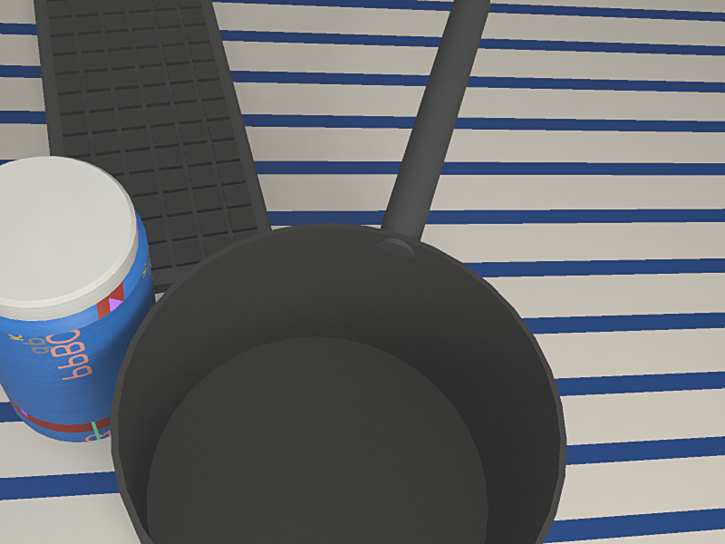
[INFO] the jar seen at (x=68, y=293) depth from viewpoint: 33.7 centimeters.
[INFO] distant one of the keyboard seen at (x=153, y=120), the spot at (x=244, y=408): The keyboard seen at (x=153, y=120).
[INFO] depth of the spot at (x=105, y=372): 39.3 centimeters.
[INFO] the keyboard seen at (x=153, y=120) → the jar seen at (x=68, y=293) length: 25.3 centimeters.
[INFO] the spot at (x=75, y=92) camera range: 56.9 centimeters.
[INFO] farther of the spot at (x=28, y=306) and the spot at (x=265, y=515): The spot at (x=265, y=515).
